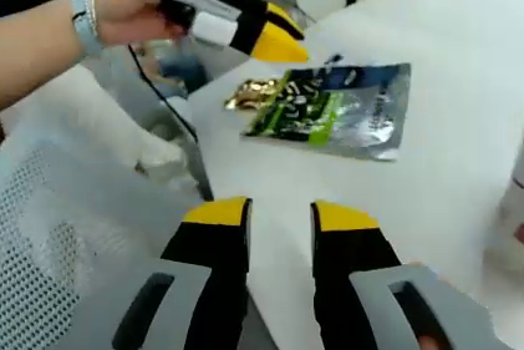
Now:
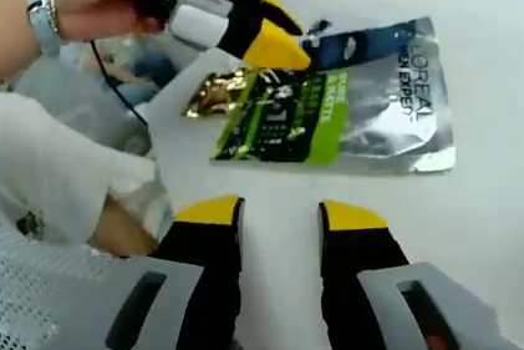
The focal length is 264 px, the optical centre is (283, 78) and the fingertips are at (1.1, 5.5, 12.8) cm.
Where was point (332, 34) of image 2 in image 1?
[341, 66]
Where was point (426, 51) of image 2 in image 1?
[400, 86]
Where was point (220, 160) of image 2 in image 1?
[249, 136]
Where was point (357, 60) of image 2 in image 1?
[353, 86]
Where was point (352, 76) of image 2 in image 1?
[347, 96]
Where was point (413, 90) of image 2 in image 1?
[383, 109]
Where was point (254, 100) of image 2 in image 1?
[278, 102]
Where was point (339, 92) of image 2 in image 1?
[336, 106]
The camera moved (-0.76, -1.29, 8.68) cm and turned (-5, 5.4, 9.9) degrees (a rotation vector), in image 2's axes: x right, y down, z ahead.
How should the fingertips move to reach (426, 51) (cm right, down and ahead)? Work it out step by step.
Same point in image 1: (400, 86)
Lens distortion: large, but it mostly cancels out here
Corrected for the turn = (400, 86) rotated by (5, -5.4, -9.9) degrees = (370, 46)
Shift in x = 370 − 426 = -56 px
Pixels from centre = 370 − 283 = 87 px
Depth = (focal length × move right − pixels from centre × move ahead) ÷ shift = (264 × (-0.76) − 87 × 8.68) ÷ (-56) = (-200.64 − 755.16) ÷ (-56) = -955.8 ÷ (-56) = 17.1 cm
Right of the camera ≈ 10.3 cm
Down from the camera ≈ -2.0 cm
Offset = (right, down, depth) − fingertips = (10.3, -2.0, 17.1) − (1.1, 5.5, 12.8) = (9.2, -7.5, 4.3) cm
Between the fingers? no
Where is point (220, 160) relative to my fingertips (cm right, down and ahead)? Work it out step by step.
Same point in image 1: (249, 136)
Lens distortion: small
Corrected for the turn = (249, 136) rotated by (5, -5.4, -9.9) degrees = (233, 120)
Shift in y = 120 − 160 = -40 px
Pixels from centre = 120 − 78 = 42 px
Depth = (focal length × move down − pixels from centre × move ahead) ÷ shift = (264 × (-1.29) − 42 × 8.68) ÷ (-40) = (-340.56 − 364.56) ÷ (-40) = -705.12 ÷ (-40) = 17.6 cm
Right of the camera ≈ -4.4 cm
Down from the camera ≈ 5.7 cm
Offset = (right, down, depth) − fingertips = (-4.4, 5.7, 17.6) − (1.1, 5.5, 12.8) = (-5.5, 0.2, 4.8) cm
Between the fingers? no
